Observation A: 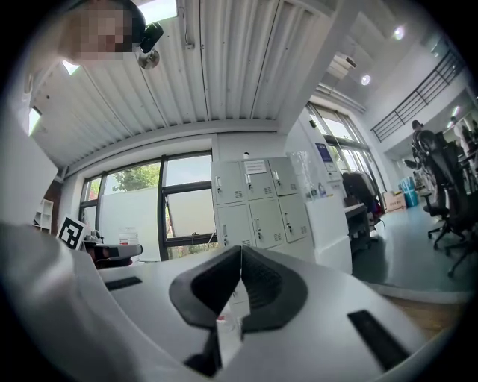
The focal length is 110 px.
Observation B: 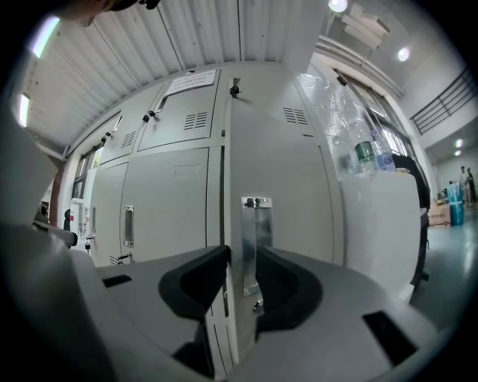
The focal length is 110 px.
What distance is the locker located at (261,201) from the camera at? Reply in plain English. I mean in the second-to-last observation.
The scene depth at the locker located at (261,201) is 3.4 ft.
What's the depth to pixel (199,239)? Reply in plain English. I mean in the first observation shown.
The z-distance from the camera to pixel (199,239) is 5.0 ft.
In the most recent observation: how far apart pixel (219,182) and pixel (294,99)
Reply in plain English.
The segment joining pixel (219,182) and pixel (294,99) has a length of 1.2 ft.
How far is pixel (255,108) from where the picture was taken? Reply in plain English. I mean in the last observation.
Pixel (255,108) sits 0.9 ft from the camera.
